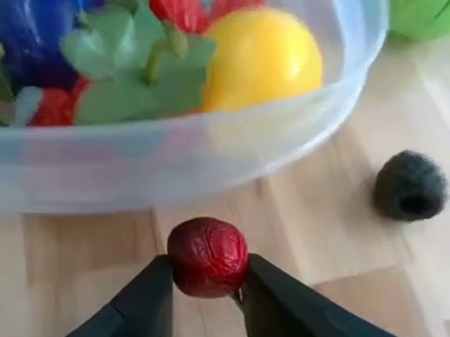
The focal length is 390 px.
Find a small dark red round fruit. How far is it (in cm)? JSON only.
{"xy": [207, 258], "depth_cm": 9.9}
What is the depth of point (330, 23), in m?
0.131
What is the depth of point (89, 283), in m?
0.121
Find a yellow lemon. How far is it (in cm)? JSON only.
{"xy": [261, 57], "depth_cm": 10.6}
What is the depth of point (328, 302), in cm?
7.5
